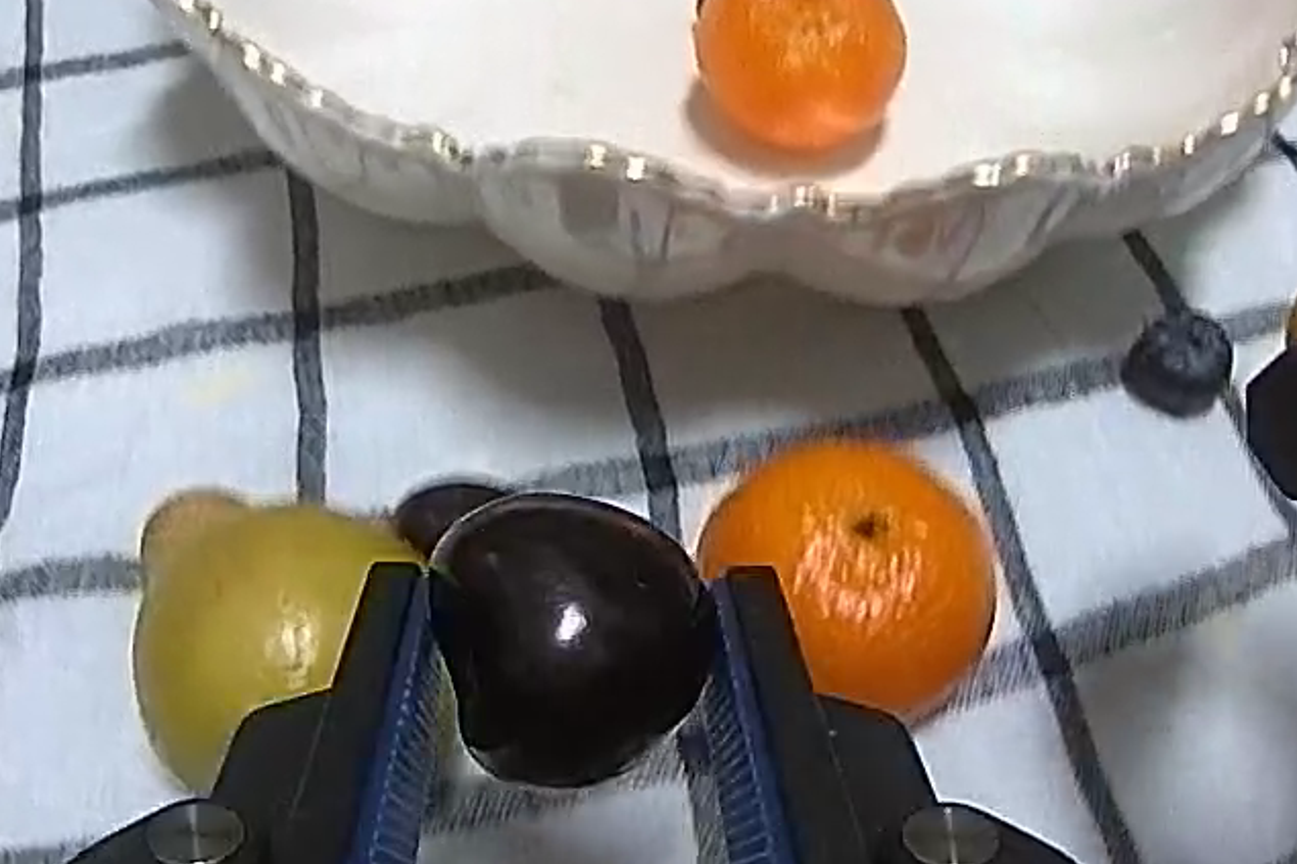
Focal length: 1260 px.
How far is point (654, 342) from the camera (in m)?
0.245
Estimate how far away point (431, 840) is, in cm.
17.4
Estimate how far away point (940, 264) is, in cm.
19.9
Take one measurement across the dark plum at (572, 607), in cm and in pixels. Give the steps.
Real size ≈ 2.8 cm
Edge pixels: (557, 493), (596, 783)
Size in pixels = √((596 - 557)² + (783 - 493)²) = 293 px
